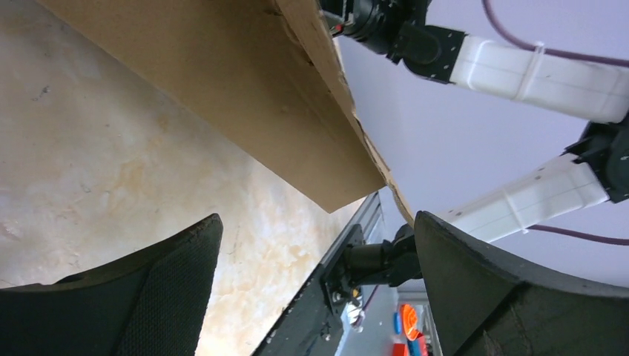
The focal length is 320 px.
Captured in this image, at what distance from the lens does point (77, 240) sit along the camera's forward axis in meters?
0.167

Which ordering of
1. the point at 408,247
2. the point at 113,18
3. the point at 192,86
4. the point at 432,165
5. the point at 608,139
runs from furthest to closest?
1. the point at 432,165
2. the point at 408,247
3. the point at 608,139
4. the point at 192,86
5. the point at 113,18

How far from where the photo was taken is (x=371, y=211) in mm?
727

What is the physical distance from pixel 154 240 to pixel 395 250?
1.076 feet

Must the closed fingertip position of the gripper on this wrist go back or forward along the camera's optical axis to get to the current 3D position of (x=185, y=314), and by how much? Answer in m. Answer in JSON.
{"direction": "back", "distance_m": 0.043}

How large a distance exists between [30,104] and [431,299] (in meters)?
0.207

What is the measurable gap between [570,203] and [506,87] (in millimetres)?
153

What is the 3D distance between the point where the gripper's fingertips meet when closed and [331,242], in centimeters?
34.4

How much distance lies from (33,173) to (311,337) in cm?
32.4

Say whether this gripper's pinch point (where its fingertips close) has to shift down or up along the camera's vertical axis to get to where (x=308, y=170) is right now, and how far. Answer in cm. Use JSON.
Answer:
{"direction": "up", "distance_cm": 2.5}

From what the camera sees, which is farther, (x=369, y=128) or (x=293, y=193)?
(x=369, y=128)

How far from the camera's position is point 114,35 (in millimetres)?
135

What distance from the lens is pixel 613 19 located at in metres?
0.563

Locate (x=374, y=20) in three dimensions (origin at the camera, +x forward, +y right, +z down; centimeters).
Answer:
(37.1, 6.3, -18.3)

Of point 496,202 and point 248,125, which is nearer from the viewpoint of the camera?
point 248,125

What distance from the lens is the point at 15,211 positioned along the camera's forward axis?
145 mm

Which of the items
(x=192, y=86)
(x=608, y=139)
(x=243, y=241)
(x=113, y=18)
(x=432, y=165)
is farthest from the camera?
(x=432, y=165)

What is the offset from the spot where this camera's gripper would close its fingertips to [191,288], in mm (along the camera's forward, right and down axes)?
(-38, -45, 19)

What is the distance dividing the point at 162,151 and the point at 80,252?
83mm

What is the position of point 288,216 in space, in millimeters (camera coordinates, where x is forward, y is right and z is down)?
(376, -37, 45)

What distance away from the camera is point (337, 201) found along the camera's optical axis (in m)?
0.280

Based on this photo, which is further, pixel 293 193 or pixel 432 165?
pixel 432 165

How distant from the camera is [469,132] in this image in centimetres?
69.0

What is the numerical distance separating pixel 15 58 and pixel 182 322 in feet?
0.508

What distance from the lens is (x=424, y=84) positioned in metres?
0.691

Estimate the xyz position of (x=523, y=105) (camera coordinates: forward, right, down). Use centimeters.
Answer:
(64.0, 41.0, -14.6)

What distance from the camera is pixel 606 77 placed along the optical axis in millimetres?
323
